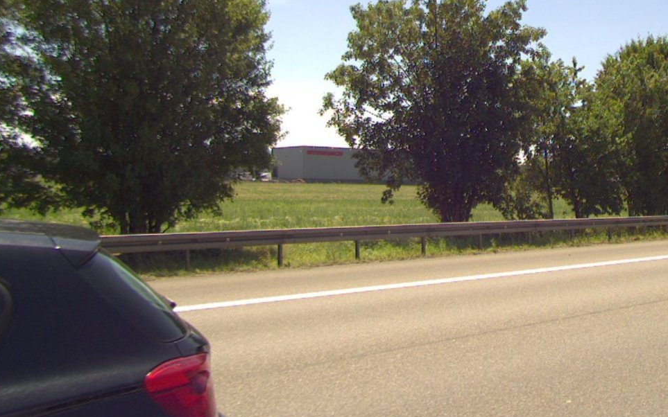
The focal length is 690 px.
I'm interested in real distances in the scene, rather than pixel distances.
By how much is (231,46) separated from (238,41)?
1.16ft

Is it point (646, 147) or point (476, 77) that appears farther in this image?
point (646, 147)

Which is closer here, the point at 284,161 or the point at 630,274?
the point at 630,274

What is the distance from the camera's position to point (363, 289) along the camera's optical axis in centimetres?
1032

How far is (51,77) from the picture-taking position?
17.2 metres

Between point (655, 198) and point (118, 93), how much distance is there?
22.2 meters

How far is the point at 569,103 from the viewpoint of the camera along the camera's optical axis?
28.3 metres

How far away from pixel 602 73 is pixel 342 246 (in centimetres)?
1842

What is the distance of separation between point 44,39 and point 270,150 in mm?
6728

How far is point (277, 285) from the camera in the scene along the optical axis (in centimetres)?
1102

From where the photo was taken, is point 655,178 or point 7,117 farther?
point 655,178

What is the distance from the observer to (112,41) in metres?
16.6

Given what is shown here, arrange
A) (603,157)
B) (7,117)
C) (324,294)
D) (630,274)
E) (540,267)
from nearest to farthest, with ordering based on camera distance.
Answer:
(324,294) → (630,274) → (540,267) → (7,117) → (603,157)

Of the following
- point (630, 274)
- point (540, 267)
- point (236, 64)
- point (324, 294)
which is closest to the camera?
point (324, 294)

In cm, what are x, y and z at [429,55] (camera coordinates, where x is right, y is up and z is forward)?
(329, 509, 2343)

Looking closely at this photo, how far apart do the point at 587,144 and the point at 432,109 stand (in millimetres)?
7536

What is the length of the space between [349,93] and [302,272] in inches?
514

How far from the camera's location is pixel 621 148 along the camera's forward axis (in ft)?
89.2

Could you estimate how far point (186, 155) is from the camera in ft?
59.6

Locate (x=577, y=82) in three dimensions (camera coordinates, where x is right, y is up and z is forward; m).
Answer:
(10.95, 5.49, 29.78)

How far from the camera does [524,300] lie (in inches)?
354

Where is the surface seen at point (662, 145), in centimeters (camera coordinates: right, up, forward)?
(1551, 286, 3073)

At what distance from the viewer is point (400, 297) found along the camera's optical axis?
31.3ft
